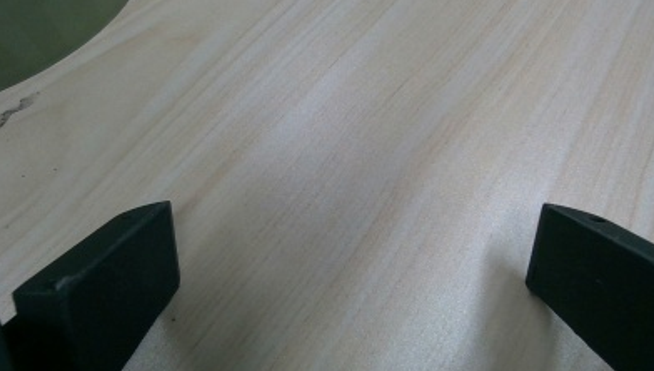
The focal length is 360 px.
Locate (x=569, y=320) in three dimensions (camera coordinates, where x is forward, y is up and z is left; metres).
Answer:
(0.076, -0.028, -0.051)

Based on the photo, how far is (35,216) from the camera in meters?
0.103

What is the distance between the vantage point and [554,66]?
135mm

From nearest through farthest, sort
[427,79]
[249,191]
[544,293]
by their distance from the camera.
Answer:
1. [544,293]
2. [249,191]
3. [427,79]

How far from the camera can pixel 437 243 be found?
4.02 inches

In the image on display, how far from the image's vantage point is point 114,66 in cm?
13.0

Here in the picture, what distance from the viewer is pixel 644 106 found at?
0.126 meters

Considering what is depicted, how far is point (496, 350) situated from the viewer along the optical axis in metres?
0.090

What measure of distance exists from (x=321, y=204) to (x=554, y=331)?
0.069 metres

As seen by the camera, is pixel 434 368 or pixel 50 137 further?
pixel 50 137

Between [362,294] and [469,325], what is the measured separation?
2.8cm

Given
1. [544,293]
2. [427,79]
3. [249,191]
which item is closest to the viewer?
[544,293]

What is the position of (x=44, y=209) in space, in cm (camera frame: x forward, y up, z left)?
(10.4, -0.7, 8.3)

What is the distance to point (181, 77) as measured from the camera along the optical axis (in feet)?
0.421

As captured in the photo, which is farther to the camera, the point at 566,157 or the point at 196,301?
the point at 566,157

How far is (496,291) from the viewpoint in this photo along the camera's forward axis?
0.096m

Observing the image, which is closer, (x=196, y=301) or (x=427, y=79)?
(x=196, y=301)

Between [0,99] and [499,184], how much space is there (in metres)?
0.168

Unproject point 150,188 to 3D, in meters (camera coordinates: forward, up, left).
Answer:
(0.108, -0.001, 0.053)

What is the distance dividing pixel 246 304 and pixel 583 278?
0.250 ft

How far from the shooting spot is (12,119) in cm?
11.9

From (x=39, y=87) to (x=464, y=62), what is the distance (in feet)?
0.501

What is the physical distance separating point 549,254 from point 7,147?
0.519ft
